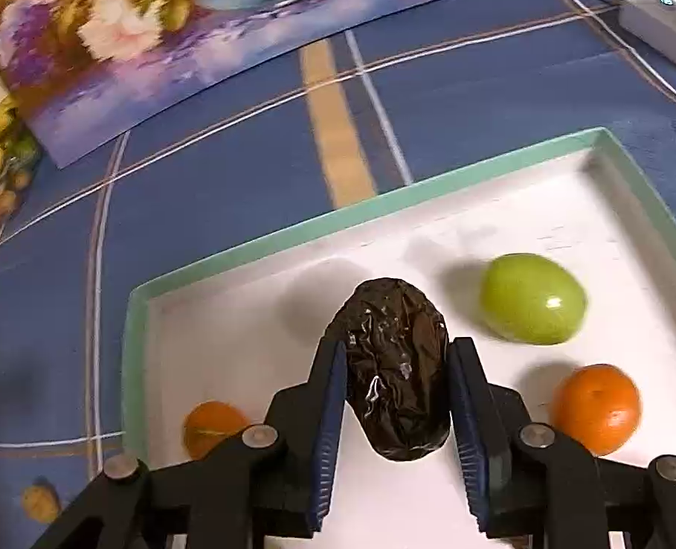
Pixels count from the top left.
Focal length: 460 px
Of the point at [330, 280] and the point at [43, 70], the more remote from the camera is the point at [43, 70].
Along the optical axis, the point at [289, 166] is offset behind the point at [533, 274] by 11.8 centimeters.
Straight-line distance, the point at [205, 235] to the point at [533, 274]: 20.8 centimeters.
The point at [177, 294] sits 26.7 centimeters from the camera.
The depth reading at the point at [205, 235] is 29.5 centimeters.
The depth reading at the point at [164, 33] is 34.4 centimeters.
